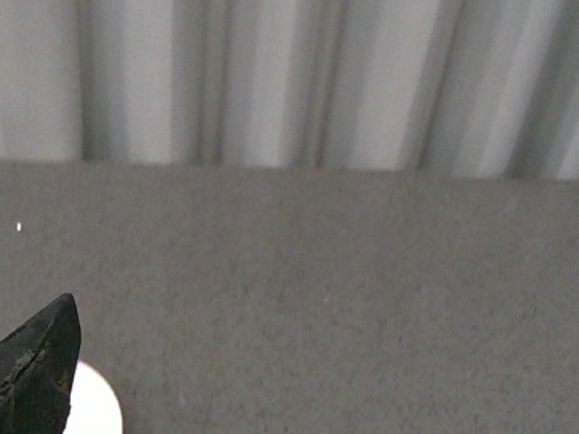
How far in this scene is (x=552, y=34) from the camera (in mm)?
689

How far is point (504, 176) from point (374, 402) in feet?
1.449

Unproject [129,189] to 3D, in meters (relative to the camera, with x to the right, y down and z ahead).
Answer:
(-0.164, -0.028, 0.648)

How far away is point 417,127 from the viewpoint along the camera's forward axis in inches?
29.14

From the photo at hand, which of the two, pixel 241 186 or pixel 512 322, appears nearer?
pixel 512 322

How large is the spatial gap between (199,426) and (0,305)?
189mm

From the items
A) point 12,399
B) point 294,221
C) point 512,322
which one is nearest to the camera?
point 12,399

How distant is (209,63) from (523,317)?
39.6 cm

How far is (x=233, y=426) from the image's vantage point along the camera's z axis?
0.433 m

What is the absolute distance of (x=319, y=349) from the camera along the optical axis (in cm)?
50.0

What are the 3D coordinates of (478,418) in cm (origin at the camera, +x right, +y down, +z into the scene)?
(13.4, 14.2, 46.6)

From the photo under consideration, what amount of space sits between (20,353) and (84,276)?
0.469 metres

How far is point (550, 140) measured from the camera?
0.786 meters

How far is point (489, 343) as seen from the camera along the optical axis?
20.87 inches

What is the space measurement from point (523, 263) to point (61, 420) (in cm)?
59.5

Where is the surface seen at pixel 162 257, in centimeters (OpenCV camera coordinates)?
(-11.2, 3.5, 56.5)

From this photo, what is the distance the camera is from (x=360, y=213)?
0.667 metres

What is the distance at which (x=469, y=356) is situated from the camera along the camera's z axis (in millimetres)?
515

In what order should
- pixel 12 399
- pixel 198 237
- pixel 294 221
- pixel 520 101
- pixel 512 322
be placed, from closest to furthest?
pixel 12 399 → pixel 512 322 → pixel 198 237 → pixel 294 221 → pixel 520 101

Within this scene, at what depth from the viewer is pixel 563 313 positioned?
576 mm

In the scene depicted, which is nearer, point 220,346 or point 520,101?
point 220,346

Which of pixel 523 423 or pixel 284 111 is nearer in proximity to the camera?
pixel 523 423

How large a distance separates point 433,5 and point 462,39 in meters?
0.095
